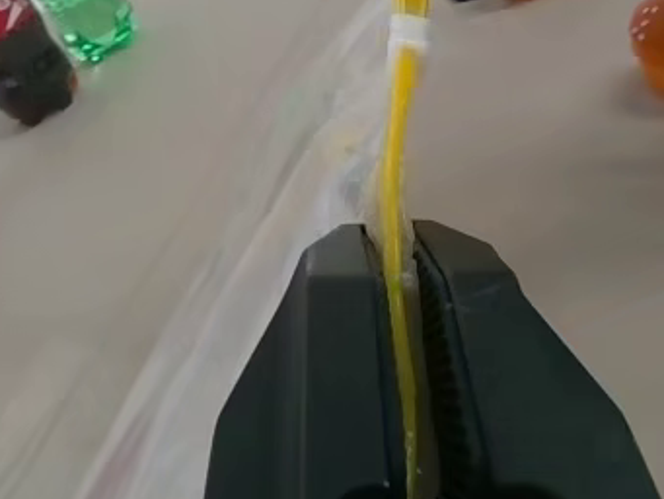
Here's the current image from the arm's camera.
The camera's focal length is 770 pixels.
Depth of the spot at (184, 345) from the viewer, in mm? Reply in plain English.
From the lens, the spot at (184, 345) is about 286mm away.
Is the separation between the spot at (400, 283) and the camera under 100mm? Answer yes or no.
yes
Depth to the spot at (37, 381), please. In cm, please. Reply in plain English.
The camera sees the spot at (37, 381) at a depth of 30.7cm.
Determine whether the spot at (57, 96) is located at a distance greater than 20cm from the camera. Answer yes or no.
yes
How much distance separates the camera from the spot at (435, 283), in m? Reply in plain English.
The spot at (435, 283) sits 0.078m from the camera.
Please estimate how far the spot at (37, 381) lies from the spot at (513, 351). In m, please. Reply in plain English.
Straight-line distance, the spot at (37, 381) to the spot at (513, 351): 0.276m.
